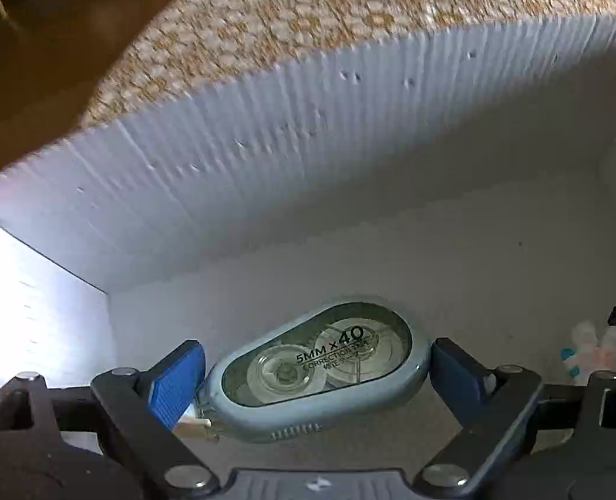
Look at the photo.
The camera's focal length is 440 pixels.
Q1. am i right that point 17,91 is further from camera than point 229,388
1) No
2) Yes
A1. 2) Yes

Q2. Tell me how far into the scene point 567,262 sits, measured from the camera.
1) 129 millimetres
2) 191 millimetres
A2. 2) 191 millimetres

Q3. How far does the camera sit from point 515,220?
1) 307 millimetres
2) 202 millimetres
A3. 2) 202 millimetres

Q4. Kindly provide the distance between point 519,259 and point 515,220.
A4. 20 millimetres.

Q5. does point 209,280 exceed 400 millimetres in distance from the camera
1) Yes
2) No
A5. 2) No

